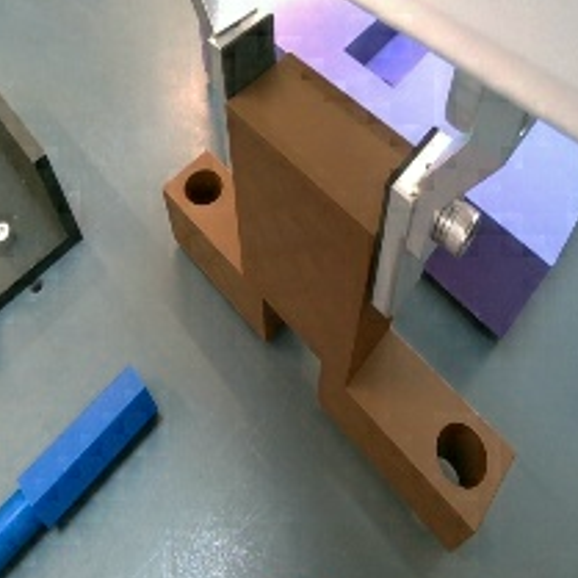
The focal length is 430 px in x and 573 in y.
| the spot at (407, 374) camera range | 178 millimetres. |
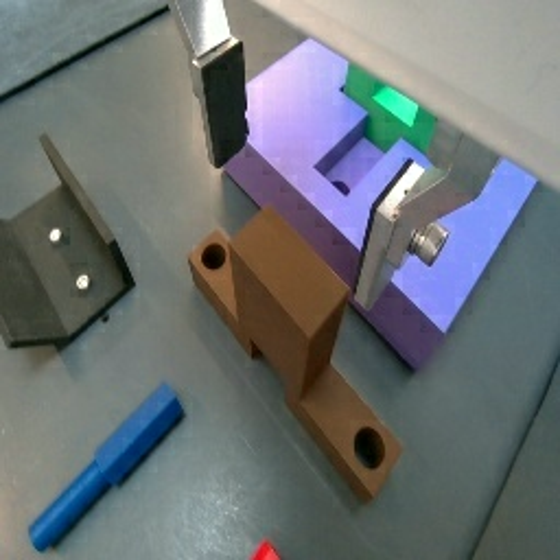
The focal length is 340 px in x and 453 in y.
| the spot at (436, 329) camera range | 216 millimetres. |
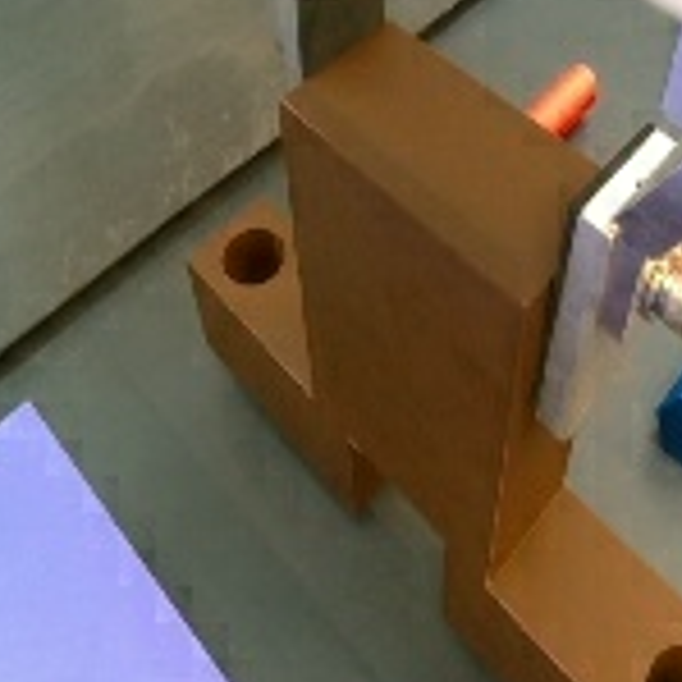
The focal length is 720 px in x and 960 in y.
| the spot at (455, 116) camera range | 156 millimetres. |
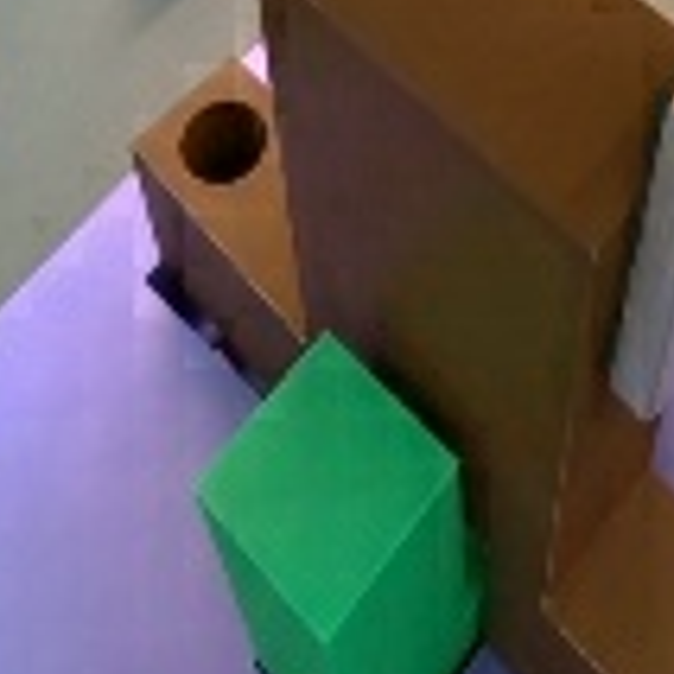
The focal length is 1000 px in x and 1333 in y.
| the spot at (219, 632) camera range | 202 millimetres. |
